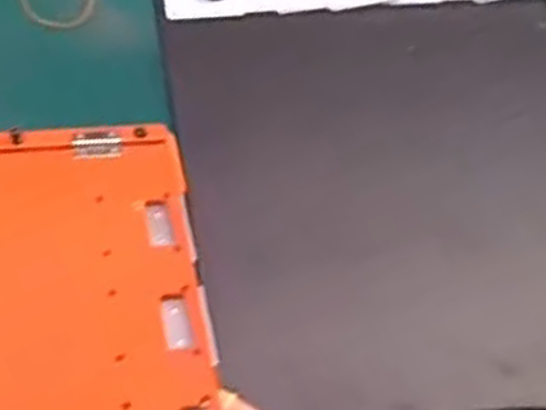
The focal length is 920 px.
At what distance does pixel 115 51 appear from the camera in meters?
0.57

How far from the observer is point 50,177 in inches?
18.07

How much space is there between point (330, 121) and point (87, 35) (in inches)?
6.26

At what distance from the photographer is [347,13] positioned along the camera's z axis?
0.61m

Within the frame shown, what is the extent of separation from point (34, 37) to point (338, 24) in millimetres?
190

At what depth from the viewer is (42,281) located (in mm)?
416

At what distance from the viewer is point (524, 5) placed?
0.64 m

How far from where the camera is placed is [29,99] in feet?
1.81

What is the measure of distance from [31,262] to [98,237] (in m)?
0.04

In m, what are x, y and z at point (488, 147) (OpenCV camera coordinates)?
(0.120, -0.032, 0.560)

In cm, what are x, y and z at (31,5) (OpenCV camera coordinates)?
(-15.2, -12.5, 57.0)

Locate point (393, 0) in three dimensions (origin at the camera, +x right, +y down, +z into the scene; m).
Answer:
(0.073, -0.128, 0.616)

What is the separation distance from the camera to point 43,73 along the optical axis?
0.56 m

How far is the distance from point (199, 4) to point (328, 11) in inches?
3.26

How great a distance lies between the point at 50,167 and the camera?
1.521ft

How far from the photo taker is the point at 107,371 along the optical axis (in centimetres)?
38.8

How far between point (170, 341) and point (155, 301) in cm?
2.1

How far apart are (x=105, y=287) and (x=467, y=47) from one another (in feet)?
0.98
